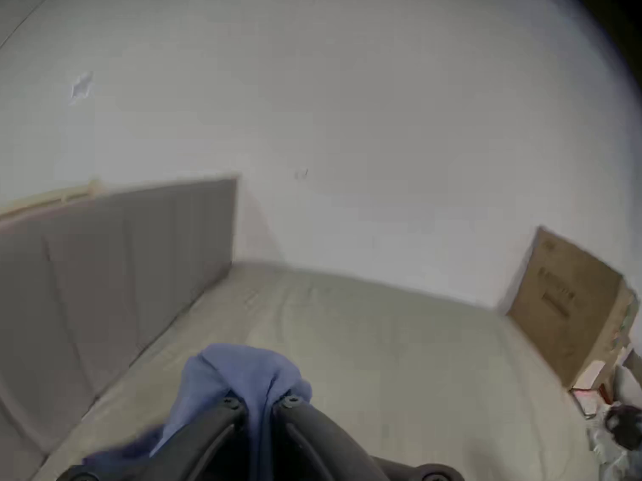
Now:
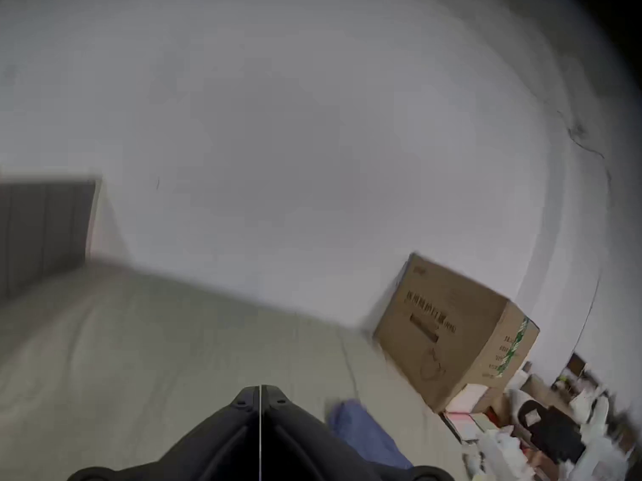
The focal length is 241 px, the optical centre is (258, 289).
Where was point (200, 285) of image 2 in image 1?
[359, 276]
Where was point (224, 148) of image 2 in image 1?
[367, 136]
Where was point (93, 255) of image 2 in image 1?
[240, 257]
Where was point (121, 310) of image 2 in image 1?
[310, 313]
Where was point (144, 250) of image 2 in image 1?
[298, 247]
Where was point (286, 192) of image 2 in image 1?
[432, 177]
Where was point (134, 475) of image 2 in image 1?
on the gripper
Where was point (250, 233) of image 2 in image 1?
[404, 220]
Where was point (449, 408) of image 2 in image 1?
[577, 385]
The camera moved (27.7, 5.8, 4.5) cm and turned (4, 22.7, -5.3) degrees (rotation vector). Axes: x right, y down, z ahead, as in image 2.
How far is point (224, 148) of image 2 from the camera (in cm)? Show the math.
Same point in image 1: (367, 136)
Lens distortion: too large to triangulate
Estimated depth ≈ 86.4 cm
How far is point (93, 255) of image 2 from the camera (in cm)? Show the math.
Same point in image 1: (240, 257)
Lens distortion: too large to triangulate
Estimated depth ≈ 93.7 cm
